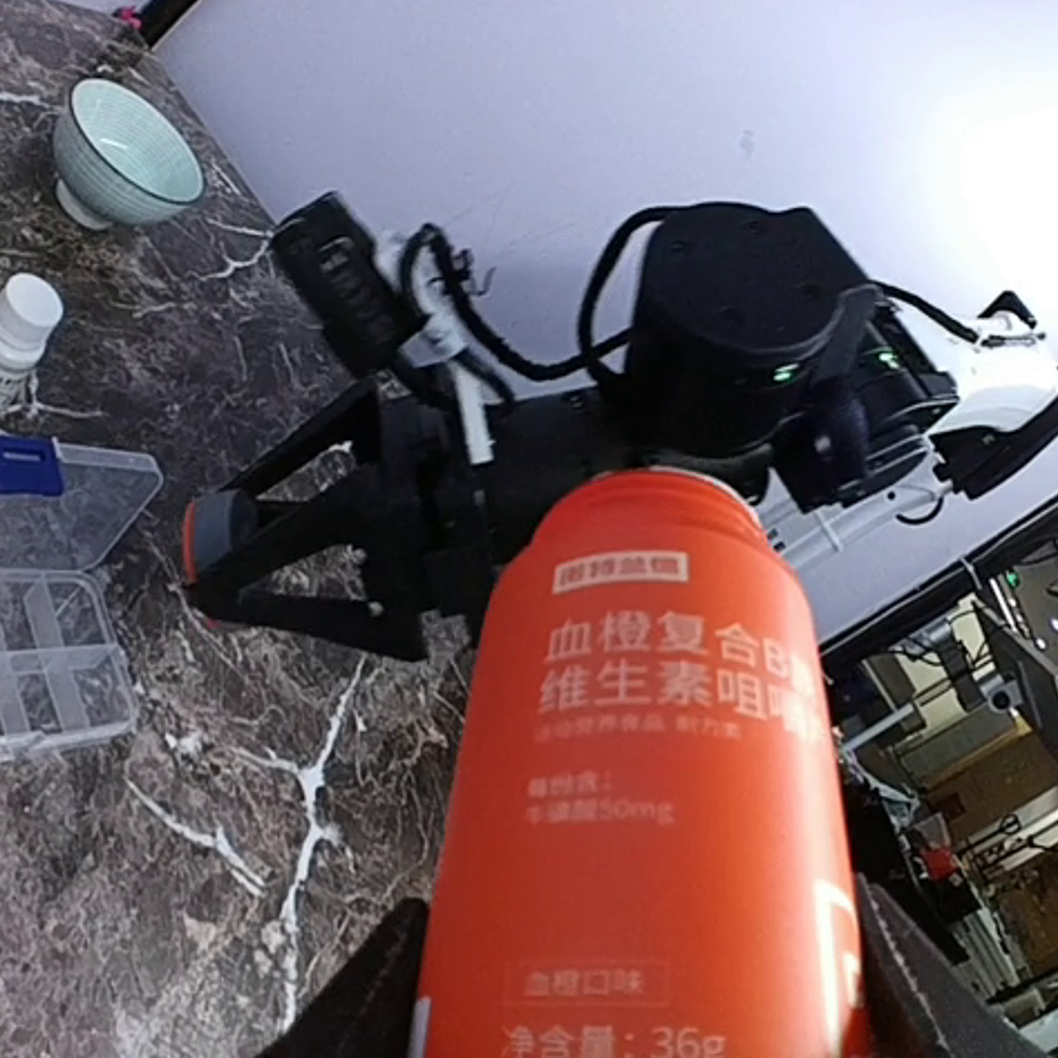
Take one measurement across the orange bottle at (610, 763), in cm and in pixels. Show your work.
Actual size ≈ 4.6 cm
Edges: (459, 763), (835, 763)
Apparent size = 835 − 459 = 376 px
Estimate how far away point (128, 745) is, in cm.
24.4
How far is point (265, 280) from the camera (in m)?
0.545
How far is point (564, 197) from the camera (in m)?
0.679
